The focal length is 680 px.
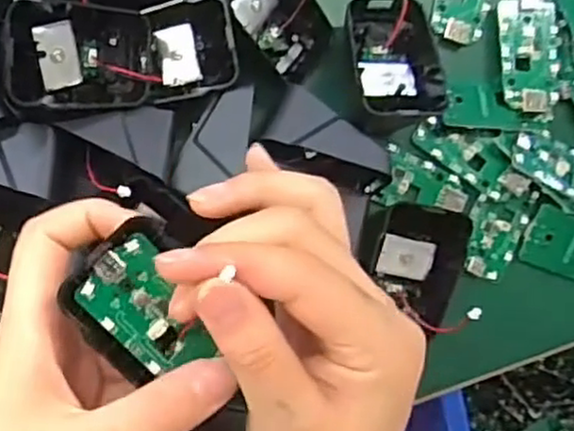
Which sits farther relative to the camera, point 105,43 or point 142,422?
point 105,43

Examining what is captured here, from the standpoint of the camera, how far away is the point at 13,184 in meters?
0.277

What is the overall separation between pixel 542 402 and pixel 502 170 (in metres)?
0.409

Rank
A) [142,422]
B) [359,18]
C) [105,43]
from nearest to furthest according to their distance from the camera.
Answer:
[142,422] → [105,43] → [359,18]

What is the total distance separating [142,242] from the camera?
230 mm

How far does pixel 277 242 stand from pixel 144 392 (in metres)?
0.065

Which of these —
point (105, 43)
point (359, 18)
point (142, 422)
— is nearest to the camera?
point (142, 422)

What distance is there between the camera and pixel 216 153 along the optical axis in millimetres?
320

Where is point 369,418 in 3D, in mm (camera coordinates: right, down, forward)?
(25, 65, 225)

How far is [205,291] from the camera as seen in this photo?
0.203 m

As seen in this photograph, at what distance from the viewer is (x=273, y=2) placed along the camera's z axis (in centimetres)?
35.2

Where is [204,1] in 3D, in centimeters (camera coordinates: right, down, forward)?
(-4.1, -10.1, 32.2)

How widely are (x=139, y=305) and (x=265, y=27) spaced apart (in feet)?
0.610

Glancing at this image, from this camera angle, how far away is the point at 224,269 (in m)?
0.202

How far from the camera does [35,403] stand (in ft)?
0.689

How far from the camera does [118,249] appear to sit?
0.228 m

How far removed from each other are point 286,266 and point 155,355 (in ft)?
0.191

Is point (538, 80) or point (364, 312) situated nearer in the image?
point (364, 312)

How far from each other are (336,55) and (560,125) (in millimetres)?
130

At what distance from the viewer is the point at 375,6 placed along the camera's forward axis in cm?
37.9

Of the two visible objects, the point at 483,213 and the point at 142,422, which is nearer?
the point at 142,422

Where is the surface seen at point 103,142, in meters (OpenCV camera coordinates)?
(-0.084, -0.033, 0.299)

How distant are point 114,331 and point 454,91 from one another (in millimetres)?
250
